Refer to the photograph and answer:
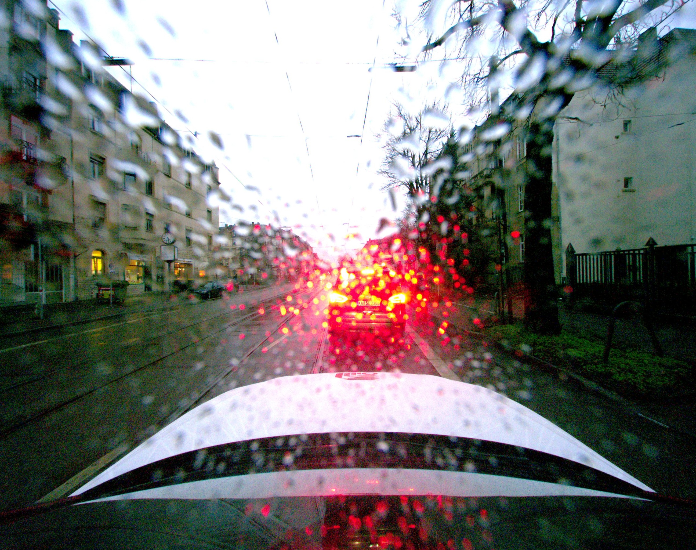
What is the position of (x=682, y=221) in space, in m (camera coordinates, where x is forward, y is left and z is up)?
(15.43, -19.52, 3.04)

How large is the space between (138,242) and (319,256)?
94.0ft

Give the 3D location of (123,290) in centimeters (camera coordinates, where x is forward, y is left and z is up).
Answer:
(1687, 1485, -108)

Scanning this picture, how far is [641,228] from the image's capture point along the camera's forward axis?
690 inches

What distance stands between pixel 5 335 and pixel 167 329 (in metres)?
5.07

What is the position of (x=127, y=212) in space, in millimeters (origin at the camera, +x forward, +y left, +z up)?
(21219, 18377, 4912)

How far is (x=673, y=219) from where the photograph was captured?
1586 cm

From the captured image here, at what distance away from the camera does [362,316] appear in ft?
18.3

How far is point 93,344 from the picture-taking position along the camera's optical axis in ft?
21.0

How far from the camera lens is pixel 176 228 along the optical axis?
2835 cm

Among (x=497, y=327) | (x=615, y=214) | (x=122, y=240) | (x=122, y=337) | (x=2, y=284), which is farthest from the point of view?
(x=122, y=240)

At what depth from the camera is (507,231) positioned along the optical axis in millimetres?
6901

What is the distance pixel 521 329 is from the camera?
5.91 m

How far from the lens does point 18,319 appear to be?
31.8 ft

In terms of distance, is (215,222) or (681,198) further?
(215,222)

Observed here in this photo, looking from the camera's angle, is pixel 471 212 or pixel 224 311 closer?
pixel 224 311

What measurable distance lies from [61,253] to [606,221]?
3585cm

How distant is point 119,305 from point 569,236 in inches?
1124

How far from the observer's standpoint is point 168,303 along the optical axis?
17553 mm

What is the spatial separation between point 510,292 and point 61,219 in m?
24.9

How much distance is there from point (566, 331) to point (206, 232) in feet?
127

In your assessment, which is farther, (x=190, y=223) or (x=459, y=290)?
(x=190, y=223)

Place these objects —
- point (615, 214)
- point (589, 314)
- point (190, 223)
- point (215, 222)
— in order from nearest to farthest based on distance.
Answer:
1. point (589, 314)
2. point (615, 214)
3. point (190, 223)
4. point (215, 222)
